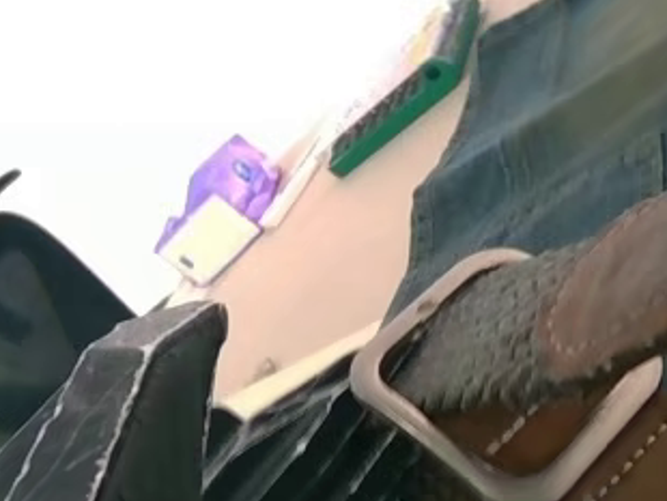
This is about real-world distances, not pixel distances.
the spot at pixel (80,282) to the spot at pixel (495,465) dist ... 0.96 m.
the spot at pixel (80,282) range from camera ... 1.03 m.
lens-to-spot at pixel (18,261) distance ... 1.04 m.
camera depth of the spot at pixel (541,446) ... 0.12 m.
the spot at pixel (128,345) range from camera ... 0.08 m.
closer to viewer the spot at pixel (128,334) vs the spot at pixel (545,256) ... The spot at pixel (128,334).
